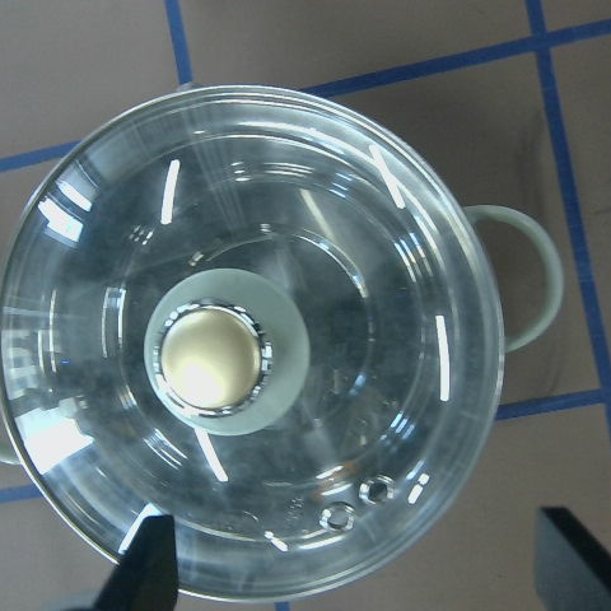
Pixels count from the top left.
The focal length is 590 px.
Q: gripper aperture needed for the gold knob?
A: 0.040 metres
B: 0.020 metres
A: A
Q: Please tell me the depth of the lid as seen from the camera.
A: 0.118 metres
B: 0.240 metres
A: B
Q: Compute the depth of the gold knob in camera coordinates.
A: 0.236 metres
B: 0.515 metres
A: A
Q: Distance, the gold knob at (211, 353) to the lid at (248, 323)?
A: 0.019 metres.
